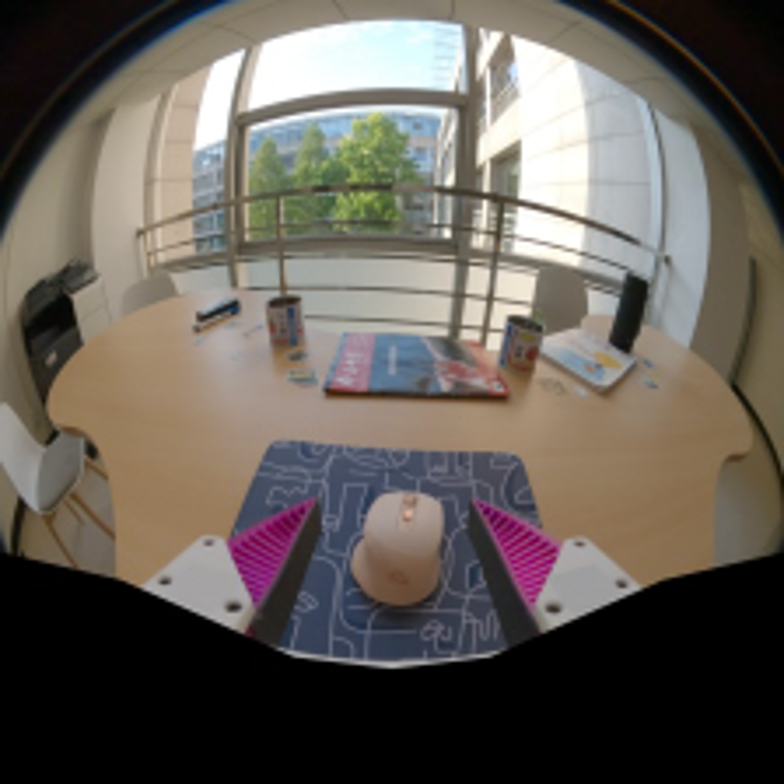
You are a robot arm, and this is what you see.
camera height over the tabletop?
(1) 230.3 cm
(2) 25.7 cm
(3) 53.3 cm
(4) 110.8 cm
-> (2) 25.7 cm
